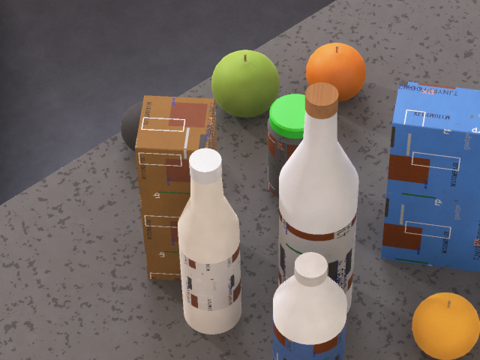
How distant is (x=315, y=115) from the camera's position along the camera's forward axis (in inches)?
54.02

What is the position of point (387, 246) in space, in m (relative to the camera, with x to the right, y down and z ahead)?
(0.155, 0.070, 1.612)

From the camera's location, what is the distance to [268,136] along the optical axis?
5.348 feet

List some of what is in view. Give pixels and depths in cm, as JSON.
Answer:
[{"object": "box", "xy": [169, 172], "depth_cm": 148.7}]

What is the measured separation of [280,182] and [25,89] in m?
1.676

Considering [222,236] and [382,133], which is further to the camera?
[382,133]

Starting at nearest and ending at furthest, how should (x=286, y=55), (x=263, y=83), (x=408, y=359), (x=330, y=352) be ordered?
(x=330, y=352), (x=408, y=359), (x=263, y=83), (x=286, y=55)

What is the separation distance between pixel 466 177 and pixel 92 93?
162.6 centimetres

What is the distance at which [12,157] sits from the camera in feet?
9.611

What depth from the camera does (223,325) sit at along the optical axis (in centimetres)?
156.0

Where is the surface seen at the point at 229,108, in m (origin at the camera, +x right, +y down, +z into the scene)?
(-0.012, -0.082, 1.740)

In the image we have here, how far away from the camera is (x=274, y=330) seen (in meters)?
1.444

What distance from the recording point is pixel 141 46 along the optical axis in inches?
123.28

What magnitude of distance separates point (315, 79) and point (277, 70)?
3.30 inches

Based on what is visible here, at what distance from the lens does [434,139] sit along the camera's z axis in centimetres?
148.0

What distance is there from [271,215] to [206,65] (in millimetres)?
1447

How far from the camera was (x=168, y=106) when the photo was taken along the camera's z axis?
4.927 ft

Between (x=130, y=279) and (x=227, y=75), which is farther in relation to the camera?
(x=227, y=75)
